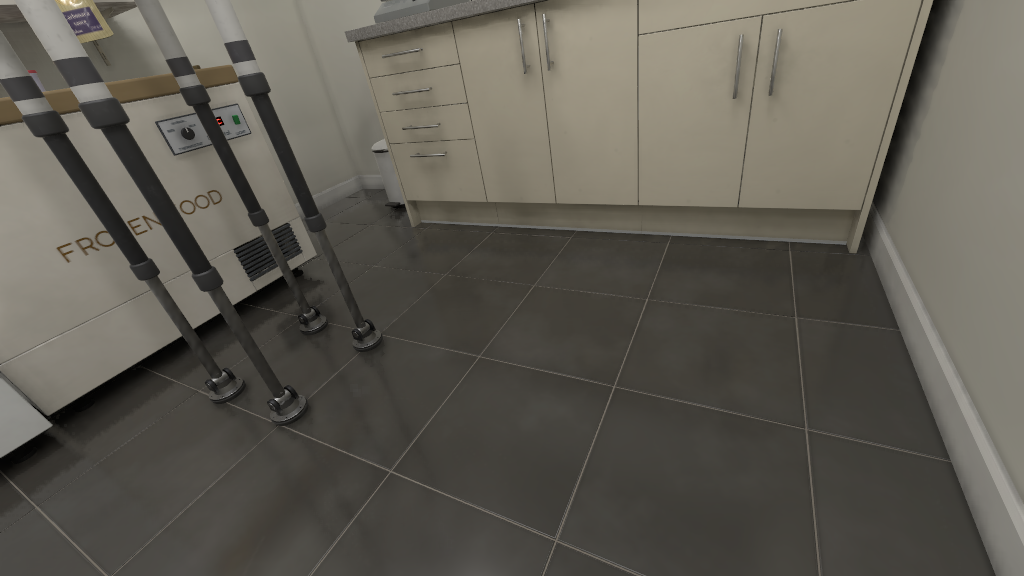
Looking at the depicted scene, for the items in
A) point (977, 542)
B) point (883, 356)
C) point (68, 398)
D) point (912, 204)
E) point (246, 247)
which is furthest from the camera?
point (246, 247)

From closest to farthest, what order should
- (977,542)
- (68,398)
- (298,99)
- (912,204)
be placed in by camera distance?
(977,542), (912,204), (68,398), (298,99)

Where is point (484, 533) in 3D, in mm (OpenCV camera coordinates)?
(-52, 467, 790)

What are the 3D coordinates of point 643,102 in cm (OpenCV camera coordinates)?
(44.8, -63.2, 141.6)

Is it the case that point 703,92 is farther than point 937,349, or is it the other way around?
point 703,92

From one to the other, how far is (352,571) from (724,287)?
1.242 meters

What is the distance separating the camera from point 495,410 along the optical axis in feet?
3.431

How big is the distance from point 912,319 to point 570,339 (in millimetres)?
824

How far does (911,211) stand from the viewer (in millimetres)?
1118

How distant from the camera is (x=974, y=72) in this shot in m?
0.888

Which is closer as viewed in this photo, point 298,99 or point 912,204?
point 912,204

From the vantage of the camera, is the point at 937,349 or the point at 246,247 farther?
the point at 246,247

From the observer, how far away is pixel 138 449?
3.709 feet

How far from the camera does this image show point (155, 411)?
1.257 meters

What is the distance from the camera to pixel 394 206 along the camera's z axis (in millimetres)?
2473

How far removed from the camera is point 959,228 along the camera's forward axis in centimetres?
86.9

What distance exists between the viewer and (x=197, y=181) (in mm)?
1467

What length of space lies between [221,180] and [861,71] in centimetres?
207.6

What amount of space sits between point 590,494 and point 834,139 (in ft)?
4.084

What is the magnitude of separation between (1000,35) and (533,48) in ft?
3.808

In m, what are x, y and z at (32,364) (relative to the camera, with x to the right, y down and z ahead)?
(-1.343, 0.214, 1.164)

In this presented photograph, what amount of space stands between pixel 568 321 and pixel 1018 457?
2.991ft

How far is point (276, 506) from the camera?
2.991 feet
